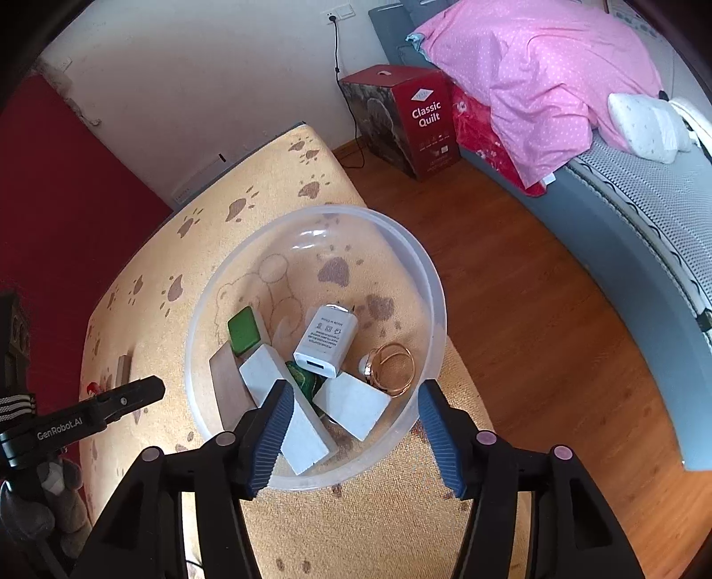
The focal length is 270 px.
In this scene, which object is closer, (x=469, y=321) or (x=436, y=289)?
(x=436, y=289)

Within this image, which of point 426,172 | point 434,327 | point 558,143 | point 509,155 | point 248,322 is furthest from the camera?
point 426,172

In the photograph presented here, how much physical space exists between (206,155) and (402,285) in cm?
158.8

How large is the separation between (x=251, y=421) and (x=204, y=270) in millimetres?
291

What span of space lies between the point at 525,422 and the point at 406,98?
1.242 m

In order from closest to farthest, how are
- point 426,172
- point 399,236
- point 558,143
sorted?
point 399,236 < point 558,143 < point 426,172

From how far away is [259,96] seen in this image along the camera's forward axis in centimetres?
104.3

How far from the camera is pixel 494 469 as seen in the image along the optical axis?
60 mm

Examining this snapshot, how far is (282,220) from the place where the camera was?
0.782 ft

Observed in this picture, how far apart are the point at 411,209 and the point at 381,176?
325mm

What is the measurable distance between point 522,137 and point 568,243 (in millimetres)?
420

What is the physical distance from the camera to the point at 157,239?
0.428m

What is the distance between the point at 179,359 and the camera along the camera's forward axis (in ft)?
0.877

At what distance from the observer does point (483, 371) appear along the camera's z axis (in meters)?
0.786

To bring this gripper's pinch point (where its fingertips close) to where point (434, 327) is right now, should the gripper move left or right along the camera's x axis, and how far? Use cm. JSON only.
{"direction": "right", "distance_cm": 4.3}

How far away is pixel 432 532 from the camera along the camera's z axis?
0.430ft

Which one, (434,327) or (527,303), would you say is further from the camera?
(527,303)

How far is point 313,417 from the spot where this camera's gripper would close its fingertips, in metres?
0.047

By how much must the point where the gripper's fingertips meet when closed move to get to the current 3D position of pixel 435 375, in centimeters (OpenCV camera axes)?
(4.2, -0.3, 1.5)

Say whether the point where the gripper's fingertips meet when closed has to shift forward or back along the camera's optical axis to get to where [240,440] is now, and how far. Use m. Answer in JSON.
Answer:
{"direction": "back", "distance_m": 0.054}

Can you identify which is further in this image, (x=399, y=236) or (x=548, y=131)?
(x=548, y=131)

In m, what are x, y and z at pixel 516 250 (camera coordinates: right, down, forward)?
(0.602, -0.239, 0.897)

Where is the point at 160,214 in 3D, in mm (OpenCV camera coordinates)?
(-1110, -560, 1177)

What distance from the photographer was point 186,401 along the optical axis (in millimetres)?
240

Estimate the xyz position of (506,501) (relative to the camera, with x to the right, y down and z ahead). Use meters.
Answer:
(0.036, 0.046, 0.048)

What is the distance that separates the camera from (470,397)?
0.162m

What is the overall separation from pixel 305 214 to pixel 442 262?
2.792 ft
